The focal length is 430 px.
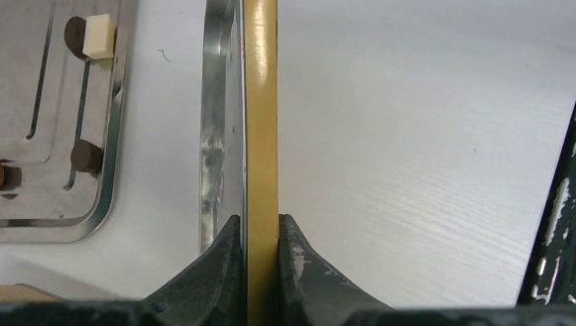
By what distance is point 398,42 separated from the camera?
33.3 cm

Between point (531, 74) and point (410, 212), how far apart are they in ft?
0.44

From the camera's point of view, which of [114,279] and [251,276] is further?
[114,279]

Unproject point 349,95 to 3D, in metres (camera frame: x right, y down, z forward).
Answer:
(0.046, -0.051, 0.326)

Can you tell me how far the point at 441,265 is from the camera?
287mm

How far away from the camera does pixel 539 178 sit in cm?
29.4

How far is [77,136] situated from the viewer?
347 mm

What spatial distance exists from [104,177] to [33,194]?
0.223 feet

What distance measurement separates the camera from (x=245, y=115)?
0.351ft

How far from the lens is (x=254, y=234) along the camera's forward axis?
0.10 metres

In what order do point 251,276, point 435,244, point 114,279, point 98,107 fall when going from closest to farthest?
point 251,276
point 435,244
point 114,279
point 98,107

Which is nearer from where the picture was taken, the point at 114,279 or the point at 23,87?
the point at 114,279

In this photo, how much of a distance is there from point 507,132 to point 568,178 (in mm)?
48

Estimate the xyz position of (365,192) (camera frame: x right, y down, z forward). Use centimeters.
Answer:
(5.4, 2.1, 30.5)

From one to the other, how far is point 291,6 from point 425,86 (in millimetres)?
126

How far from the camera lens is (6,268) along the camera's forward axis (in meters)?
0.33

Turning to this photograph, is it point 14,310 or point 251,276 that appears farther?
point 251,276

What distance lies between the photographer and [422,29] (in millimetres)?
334

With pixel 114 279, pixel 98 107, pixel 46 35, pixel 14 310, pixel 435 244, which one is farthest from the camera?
pixel 46 35

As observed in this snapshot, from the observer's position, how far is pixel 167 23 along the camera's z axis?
0.37 meters

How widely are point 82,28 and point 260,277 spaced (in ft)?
1.11

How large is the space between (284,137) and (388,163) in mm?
78

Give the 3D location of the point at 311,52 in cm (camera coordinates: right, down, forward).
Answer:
(1.8, -8.7, 34.0)
